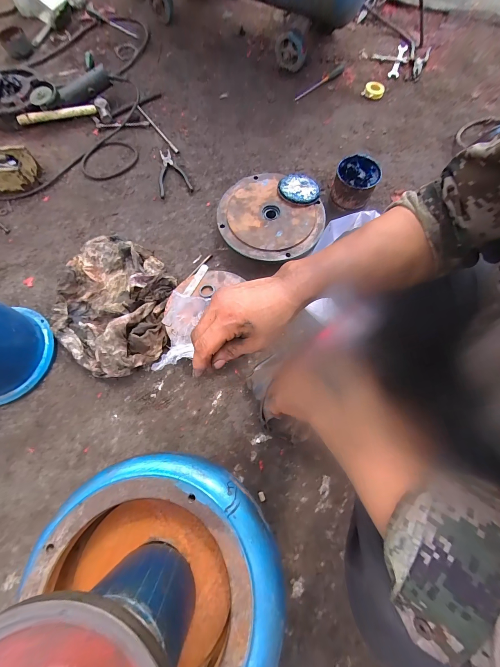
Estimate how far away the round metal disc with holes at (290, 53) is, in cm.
90.1
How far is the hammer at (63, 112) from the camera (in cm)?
94.7
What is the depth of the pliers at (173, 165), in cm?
87.9
